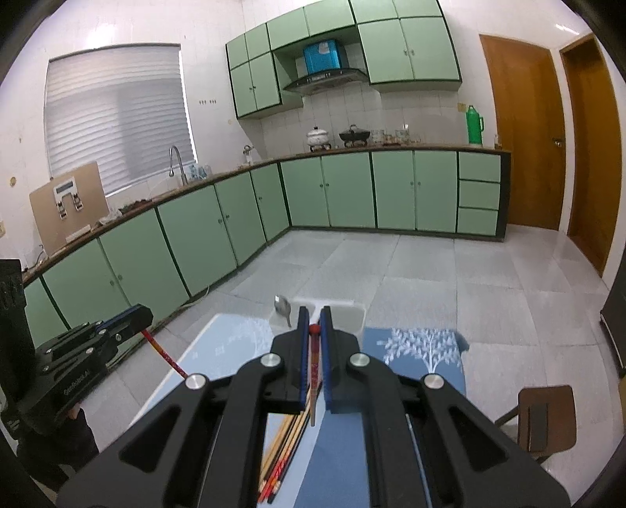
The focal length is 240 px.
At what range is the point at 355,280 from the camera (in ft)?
5.109

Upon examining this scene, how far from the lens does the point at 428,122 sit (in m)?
1.897

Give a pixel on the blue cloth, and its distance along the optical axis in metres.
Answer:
[423, 352], 0.392 metres

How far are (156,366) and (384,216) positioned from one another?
2.079 meters

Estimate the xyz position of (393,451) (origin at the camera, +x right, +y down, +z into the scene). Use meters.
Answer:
(0.018, 0.045, 0.039)

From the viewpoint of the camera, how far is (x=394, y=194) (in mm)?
1915

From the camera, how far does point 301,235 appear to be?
2404 mm

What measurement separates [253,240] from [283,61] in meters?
1.967

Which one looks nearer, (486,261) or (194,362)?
(194,362)

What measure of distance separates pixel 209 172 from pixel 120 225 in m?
1.234

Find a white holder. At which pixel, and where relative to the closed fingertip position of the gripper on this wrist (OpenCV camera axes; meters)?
[340, 313], offset (0.042, 0.056, 0.248)

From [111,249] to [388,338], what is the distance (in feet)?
4.693

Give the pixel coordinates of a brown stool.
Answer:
(546,414)

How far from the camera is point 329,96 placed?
7.205ft

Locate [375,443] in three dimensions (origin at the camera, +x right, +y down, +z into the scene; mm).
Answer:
(15, 44, 42)

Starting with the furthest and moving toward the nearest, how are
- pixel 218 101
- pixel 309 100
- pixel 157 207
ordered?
1. pixel 309 100
2. pixel 218 101
3. pixel 157 207

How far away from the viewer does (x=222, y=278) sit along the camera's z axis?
1865 millimetres

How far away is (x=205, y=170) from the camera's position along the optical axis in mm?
2050

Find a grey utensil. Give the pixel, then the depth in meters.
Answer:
[283, 307], 0.405 meters

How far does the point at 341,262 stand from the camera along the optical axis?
1.784m

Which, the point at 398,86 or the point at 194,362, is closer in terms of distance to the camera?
the point at 194,362
